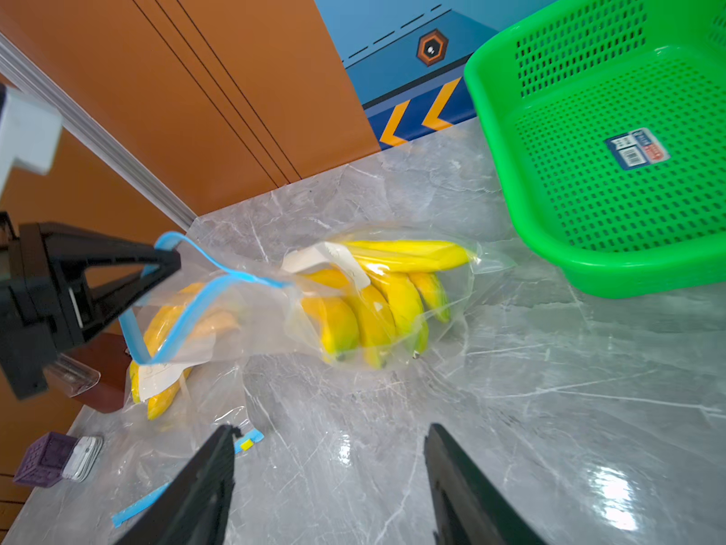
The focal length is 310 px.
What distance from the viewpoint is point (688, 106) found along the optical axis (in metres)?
0.354

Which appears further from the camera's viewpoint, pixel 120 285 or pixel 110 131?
pixel 110 131

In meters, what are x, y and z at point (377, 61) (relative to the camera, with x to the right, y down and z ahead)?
(0.021, -0.324, 0.501)

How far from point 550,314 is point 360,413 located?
0.202 meters

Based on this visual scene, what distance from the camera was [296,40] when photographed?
489 millimetres

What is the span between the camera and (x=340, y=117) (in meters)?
0.584

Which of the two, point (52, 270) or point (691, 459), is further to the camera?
point (691, 459)

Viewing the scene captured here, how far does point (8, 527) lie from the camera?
0.490 m

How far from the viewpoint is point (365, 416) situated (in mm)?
320

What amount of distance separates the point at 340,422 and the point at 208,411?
8.50 inches

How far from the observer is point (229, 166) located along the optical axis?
70.8 centimetres

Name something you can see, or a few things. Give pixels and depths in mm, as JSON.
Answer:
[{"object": "purple cube", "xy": [45, 458], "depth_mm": 452}]

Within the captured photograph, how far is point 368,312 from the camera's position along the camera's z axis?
0.291 m

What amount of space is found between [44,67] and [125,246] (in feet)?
2.429

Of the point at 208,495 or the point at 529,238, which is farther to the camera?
the point at 529,238

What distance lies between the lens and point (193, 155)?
69.5 cm

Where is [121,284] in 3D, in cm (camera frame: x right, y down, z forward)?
(-18.2, 0.8, 21.1)

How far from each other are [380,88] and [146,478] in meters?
0.670
